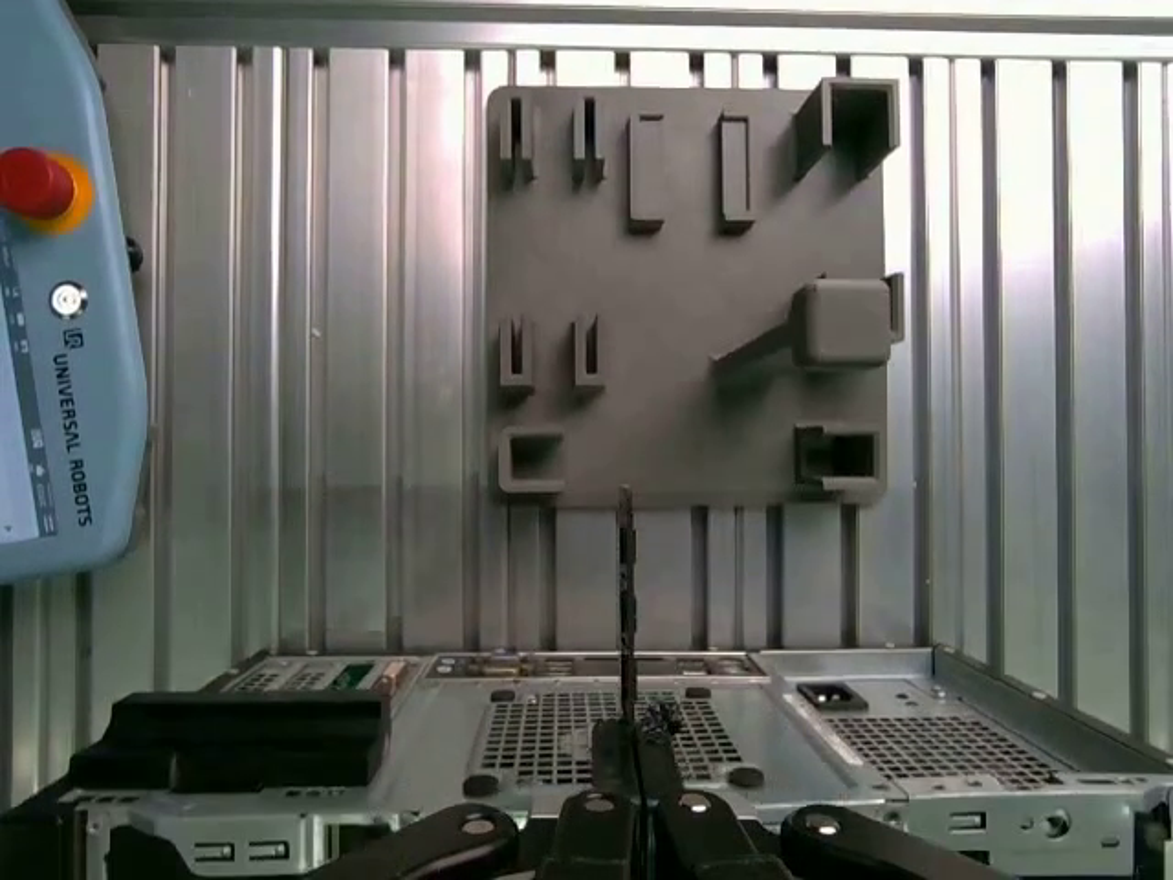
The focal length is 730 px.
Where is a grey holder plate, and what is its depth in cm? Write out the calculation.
Location: (662, 219)
Edge pixels: (688, 90), (698, 503)
Size in the image = √((698 - 688)² + (503 - 90)²) = 413 px
Actual size ≈ 21.5 cm
Distance = focal length × actual size / size in the image = 730 × 21.5 / 413 = 38.0 cm
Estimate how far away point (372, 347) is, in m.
0.375
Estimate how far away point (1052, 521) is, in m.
0.387
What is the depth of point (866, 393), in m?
0.377
